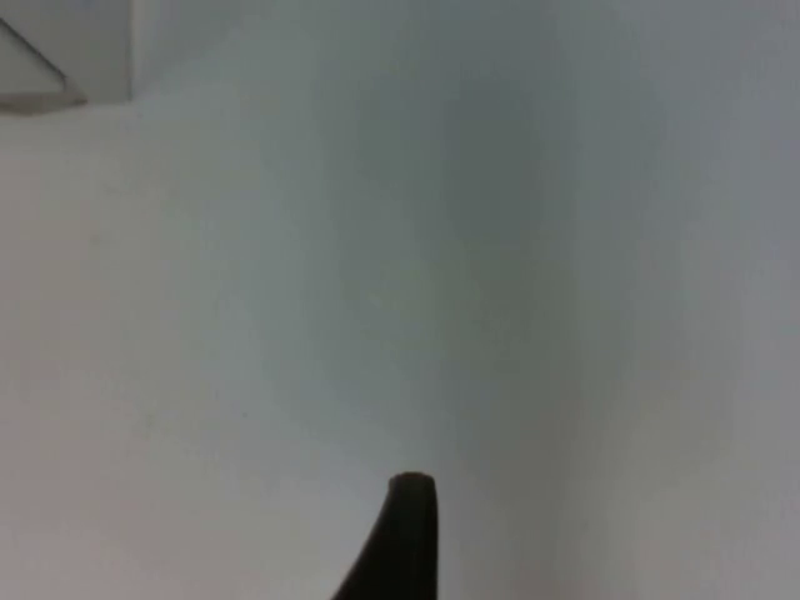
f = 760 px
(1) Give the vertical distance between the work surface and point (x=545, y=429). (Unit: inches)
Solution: 0.0 inches.
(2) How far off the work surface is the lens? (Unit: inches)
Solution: 12.5 inches.
